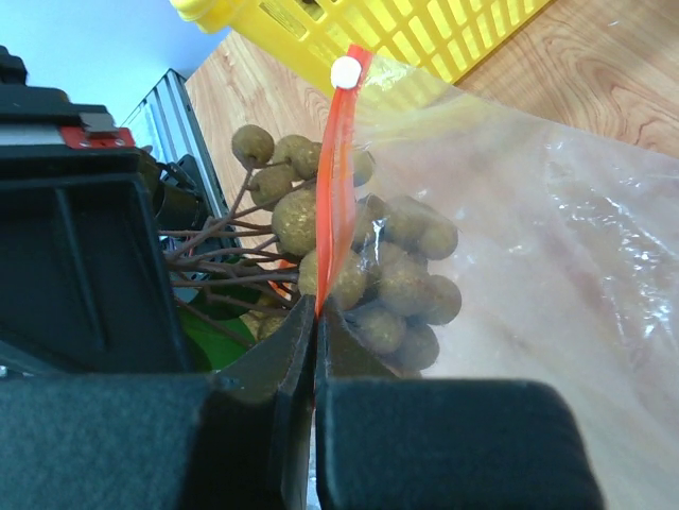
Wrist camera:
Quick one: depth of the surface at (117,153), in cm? The depth is 12 cm.
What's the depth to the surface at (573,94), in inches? The camera is 13 in from the surface at (573,94).
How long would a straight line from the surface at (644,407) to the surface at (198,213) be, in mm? 489 mm or so.
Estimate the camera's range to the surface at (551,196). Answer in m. Its depth is about 0.32 m.
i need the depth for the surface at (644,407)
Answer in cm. Estimated at 27 cm.
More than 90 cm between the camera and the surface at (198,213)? nope
